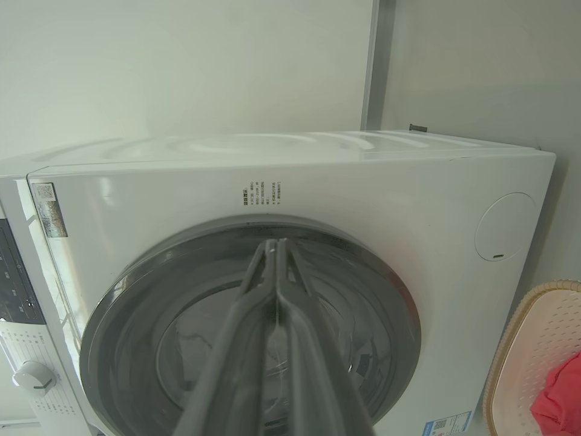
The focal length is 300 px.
Given the surface at 296,143 and the basket located at 544,350, return the one farther from the camera.
Options: the surface at 296,143 | the basket located at 544,350
=> the surface at 296,143
how far between the surface at 296,143 and the basket located at 544,350
Options: 5 cm | 10 cm | 48 cm | 22 cm
=> 48 cm
Distance, the surface at 210,117 to the surface at 59,133?
Options: 42 cm | 25 cm | 15 cm
=> 42 cm
